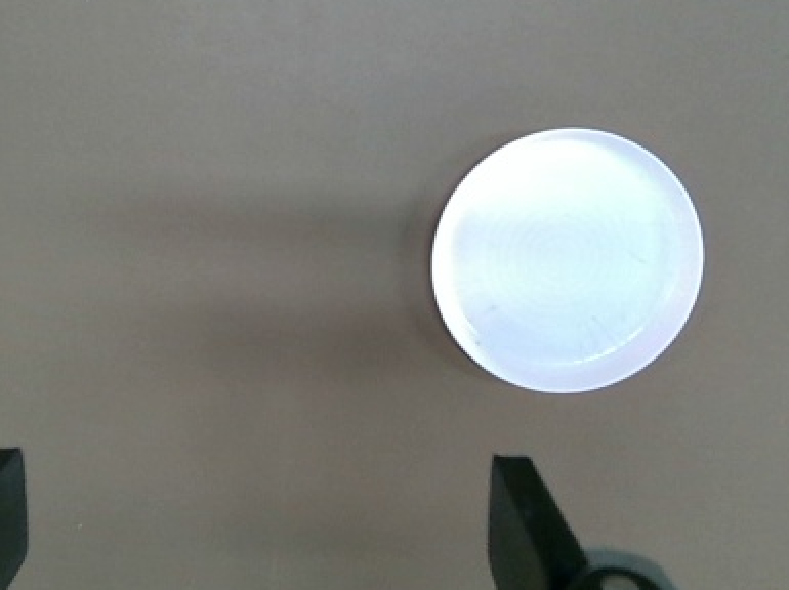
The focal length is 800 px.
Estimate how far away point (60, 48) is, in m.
0.546
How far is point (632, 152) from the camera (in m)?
0.533
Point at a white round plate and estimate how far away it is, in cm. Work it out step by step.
Pixel: (568, 238)
Edge pixels: (433, 261), (701, 261)
Apparent size = 701 - 433 = 268 px
Real size ≈ 18.4 cm
Distance from the camera = focal length · real size / apparent size = 800 · 18.4 / 268 = 54.9 cm
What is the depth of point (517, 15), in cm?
53.7
